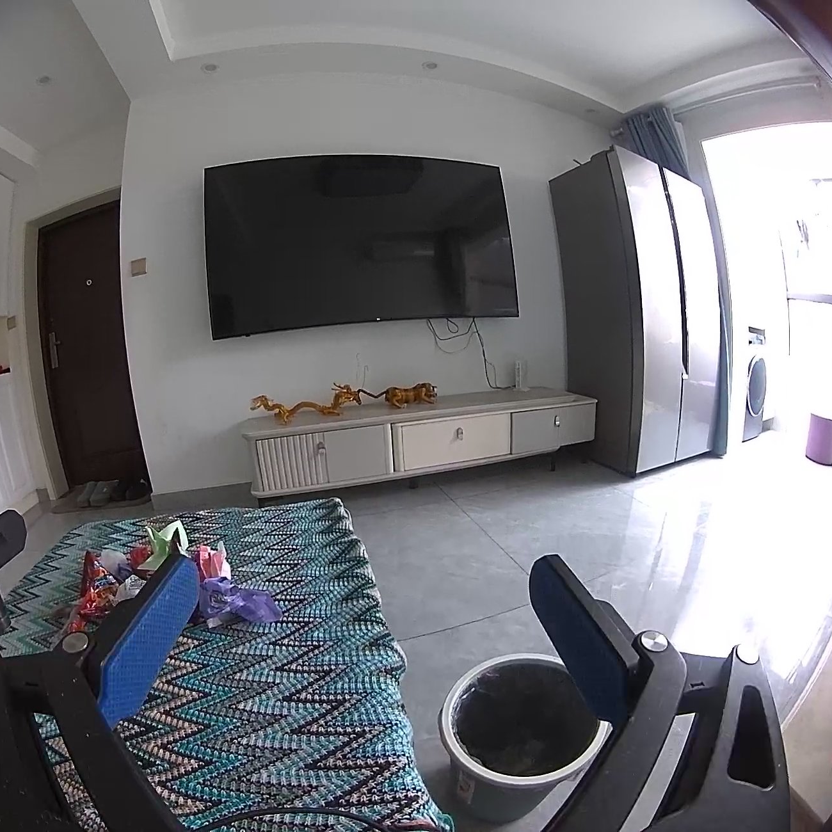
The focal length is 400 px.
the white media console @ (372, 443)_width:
32 cm
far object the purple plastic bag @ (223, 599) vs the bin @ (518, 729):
the bin
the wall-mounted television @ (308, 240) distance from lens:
165 cm
